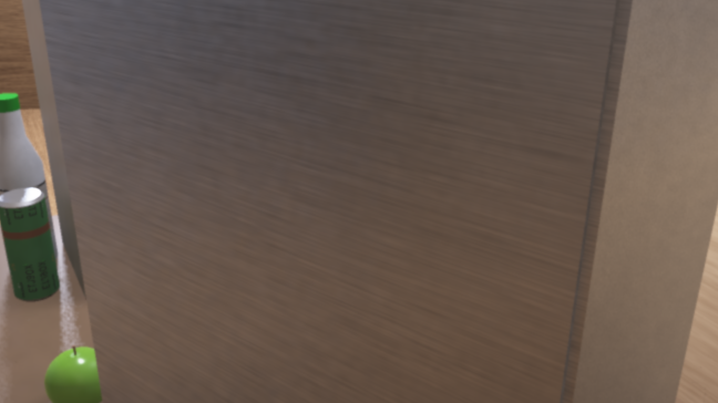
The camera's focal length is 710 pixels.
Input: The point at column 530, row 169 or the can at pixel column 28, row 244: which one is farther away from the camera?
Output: The can at pixel column 28, row 244.
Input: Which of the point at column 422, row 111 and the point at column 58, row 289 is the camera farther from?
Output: The point at column 58, row 289.
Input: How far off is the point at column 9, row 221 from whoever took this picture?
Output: 847 millimeters.
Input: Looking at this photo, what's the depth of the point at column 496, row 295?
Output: 329 millimeters.
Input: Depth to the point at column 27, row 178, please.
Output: 925 millimeters.
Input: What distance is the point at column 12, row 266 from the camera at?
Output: 874 millimeters.
